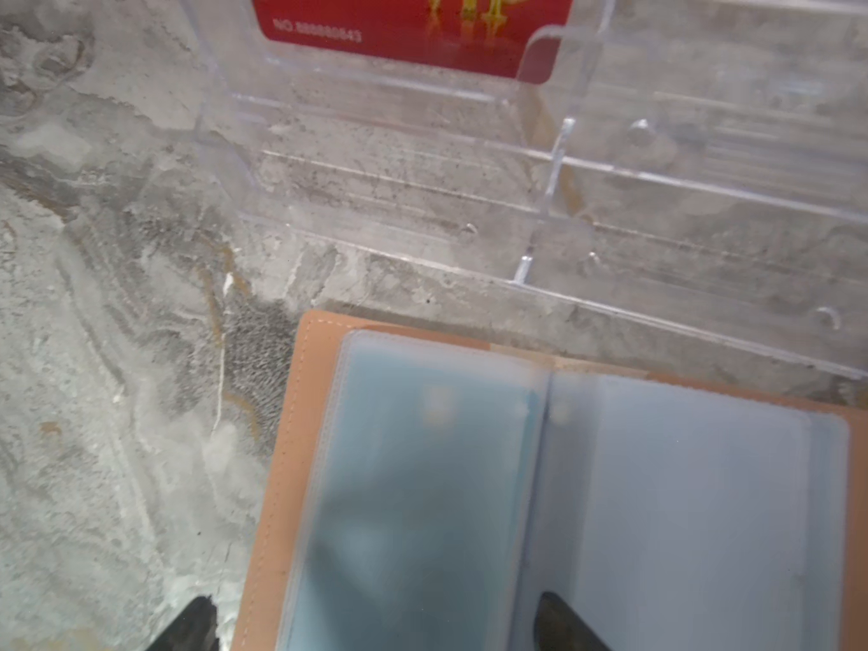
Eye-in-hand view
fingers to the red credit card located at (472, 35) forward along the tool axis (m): 0.07
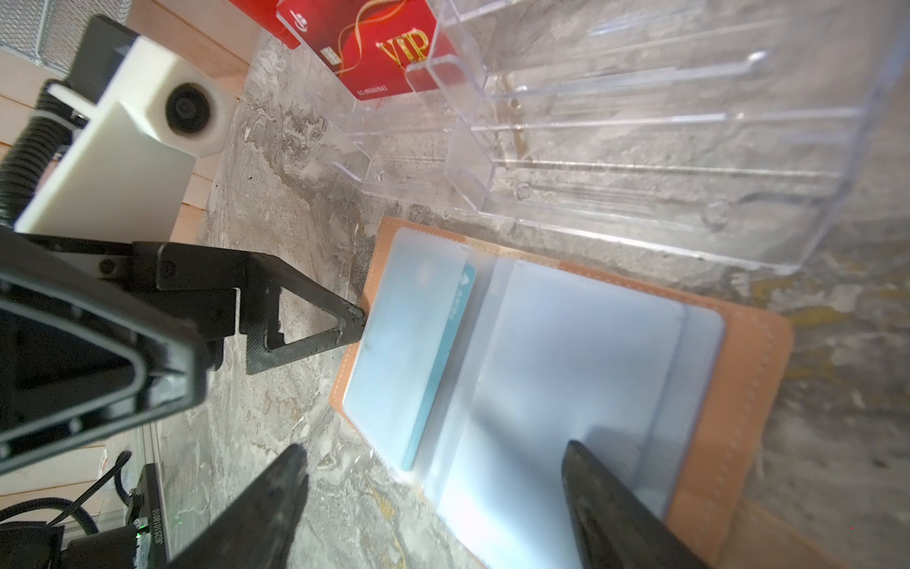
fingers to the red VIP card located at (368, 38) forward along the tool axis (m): 0.10
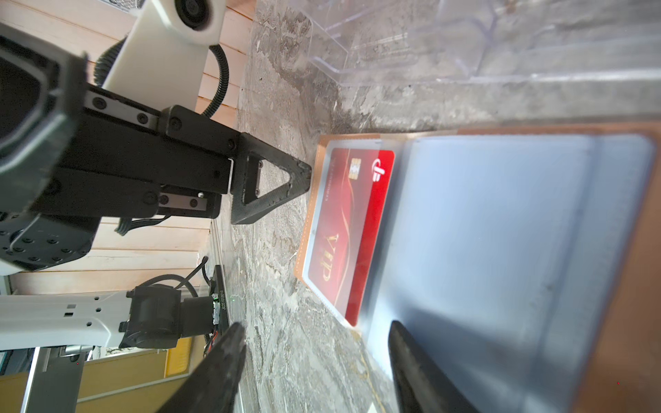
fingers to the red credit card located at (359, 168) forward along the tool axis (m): 0.06
